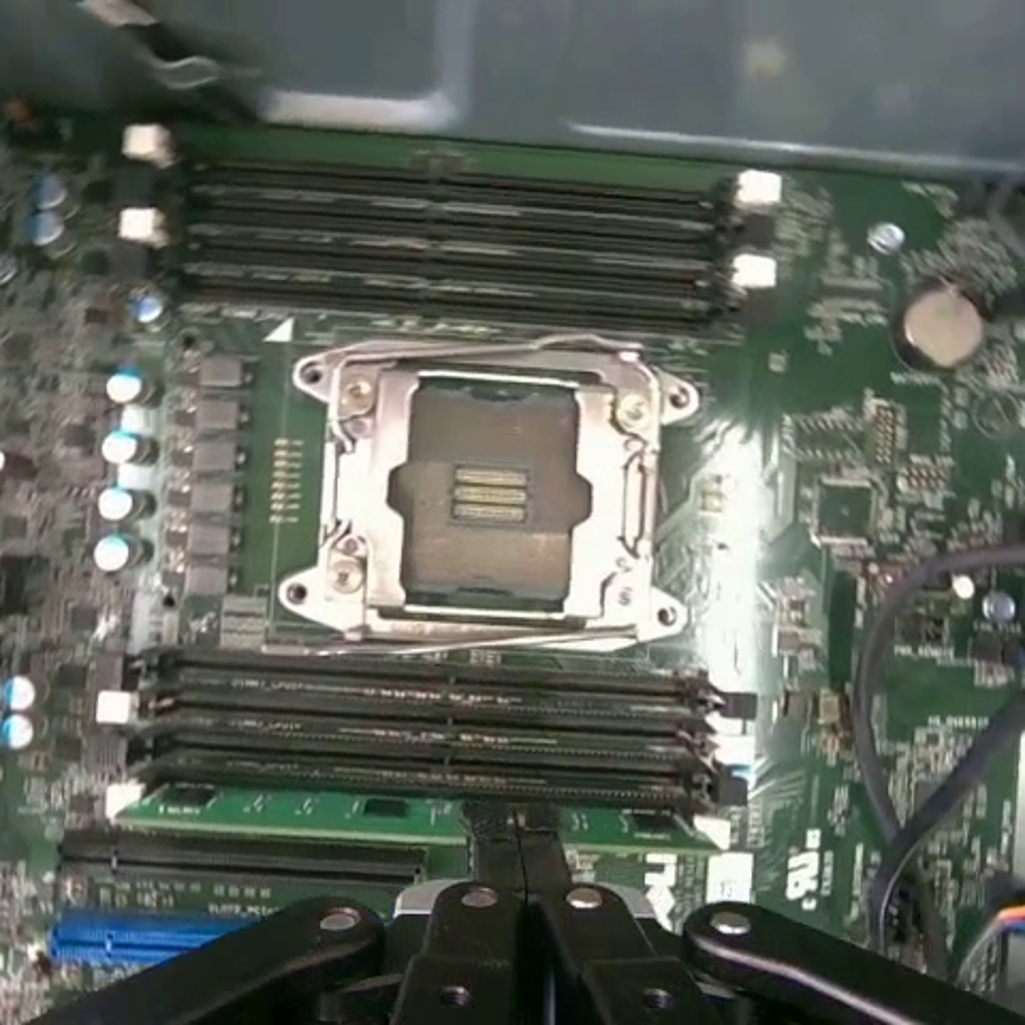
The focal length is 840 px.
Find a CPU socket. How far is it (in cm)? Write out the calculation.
Position in the image: (490, 485)
Edge pixels: (323, 481), (655, 501)
Span in pixels = sqrt((655 - 323)**2 + (501 - 481)**2) = 333 px
Actual span ~ 8.4 cm
Depth = focal length * actual span / span in pixels = 840 * 8.4 / 333 = 21.2 cm
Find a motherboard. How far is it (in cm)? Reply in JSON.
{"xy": [396, 485], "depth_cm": 21.3}
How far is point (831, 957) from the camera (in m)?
0.09
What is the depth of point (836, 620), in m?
0.22
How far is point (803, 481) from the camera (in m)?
0.22
